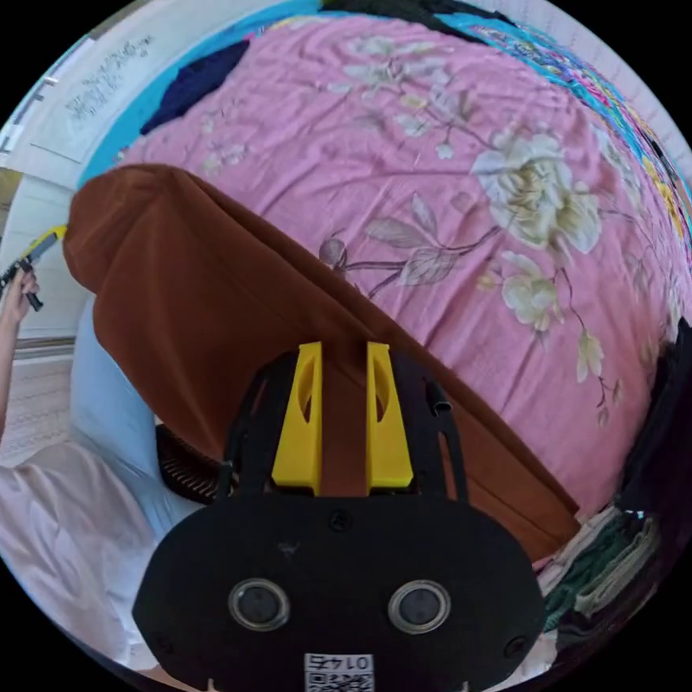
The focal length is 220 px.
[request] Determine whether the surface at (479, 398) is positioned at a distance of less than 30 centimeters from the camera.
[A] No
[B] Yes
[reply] [B]
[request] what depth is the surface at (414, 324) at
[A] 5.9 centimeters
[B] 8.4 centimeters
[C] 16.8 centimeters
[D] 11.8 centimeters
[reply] [C]
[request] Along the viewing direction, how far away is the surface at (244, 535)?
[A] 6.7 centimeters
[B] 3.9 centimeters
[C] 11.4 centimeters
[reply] [B]
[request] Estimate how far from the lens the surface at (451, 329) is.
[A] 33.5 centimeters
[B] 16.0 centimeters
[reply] [B]
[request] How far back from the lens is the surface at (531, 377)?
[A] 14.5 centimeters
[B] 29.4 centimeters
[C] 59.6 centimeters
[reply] [A]
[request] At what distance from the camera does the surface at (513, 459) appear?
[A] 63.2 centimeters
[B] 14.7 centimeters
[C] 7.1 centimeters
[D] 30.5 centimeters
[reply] [B]
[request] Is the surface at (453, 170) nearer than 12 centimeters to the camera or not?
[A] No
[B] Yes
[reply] [A]
